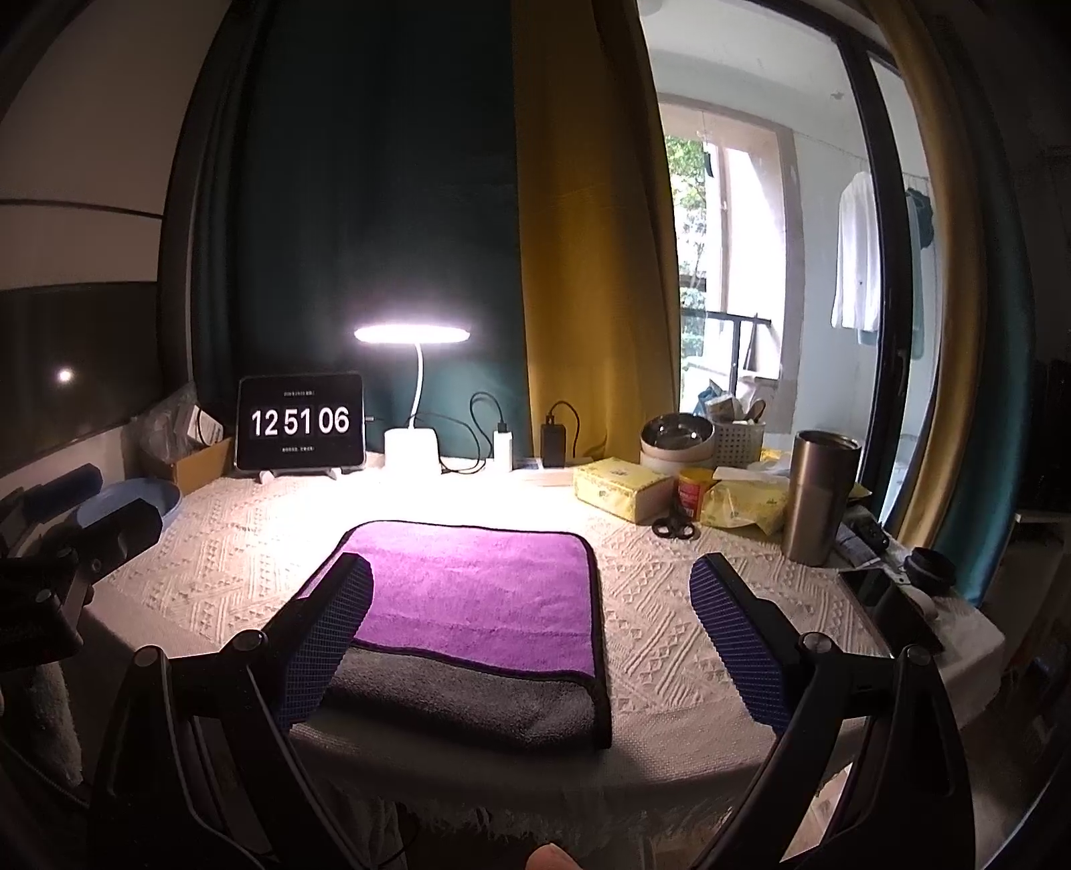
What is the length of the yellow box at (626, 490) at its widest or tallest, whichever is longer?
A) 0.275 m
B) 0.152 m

B) 0.152 m

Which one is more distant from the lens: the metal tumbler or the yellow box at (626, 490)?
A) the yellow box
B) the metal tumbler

A) the yellow box

